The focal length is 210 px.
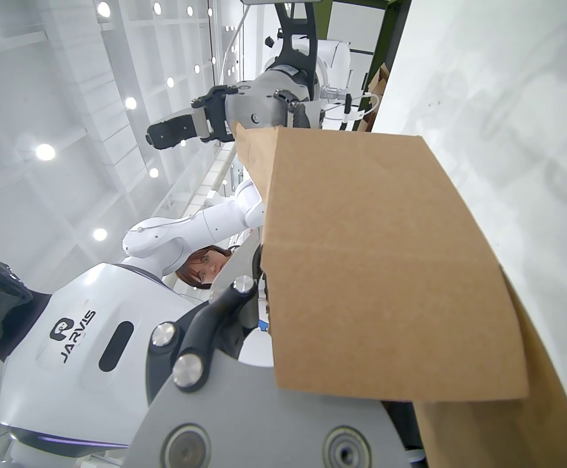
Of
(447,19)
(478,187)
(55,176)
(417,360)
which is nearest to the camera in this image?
(417,360)

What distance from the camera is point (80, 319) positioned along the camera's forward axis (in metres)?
0.291

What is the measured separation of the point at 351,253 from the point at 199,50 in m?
7.158

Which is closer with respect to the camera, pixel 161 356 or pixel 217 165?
pixel 161 356

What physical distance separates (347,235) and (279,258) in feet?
0.074

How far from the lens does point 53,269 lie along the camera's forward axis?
9.587ft

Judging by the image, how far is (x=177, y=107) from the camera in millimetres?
4879

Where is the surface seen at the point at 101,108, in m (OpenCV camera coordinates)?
(-3.006, -1.979, 3.416)

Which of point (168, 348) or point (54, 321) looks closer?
point (168, 348)

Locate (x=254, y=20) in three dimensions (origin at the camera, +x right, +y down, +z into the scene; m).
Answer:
(-0.562, -4.983, 4.883)

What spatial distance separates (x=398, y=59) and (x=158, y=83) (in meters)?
5.389

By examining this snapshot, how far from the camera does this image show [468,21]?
22.4 cm

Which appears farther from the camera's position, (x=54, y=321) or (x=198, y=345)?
(x=54, y=321)

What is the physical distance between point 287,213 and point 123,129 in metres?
5.085

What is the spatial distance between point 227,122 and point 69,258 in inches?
173.91

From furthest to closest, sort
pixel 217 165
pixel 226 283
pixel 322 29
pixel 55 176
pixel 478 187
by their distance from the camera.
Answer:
pixel 217 165 → pixel 55 176 → pixel 322 29 → pixel 478 187 → pixel 226 283

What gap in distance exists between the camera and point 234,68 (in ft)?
19.088

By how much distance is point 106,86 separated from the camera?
3438 mm

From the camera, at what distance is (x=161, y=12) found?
3.942 meters

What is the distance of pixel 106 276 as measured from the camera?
372mm

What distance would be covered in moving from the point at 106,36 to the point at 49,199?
9.992 feet

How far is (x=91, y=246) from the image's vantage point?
346.8cm

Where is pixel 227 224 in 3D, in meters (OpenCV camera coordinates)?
(-0.119, 0.002, 0.508)
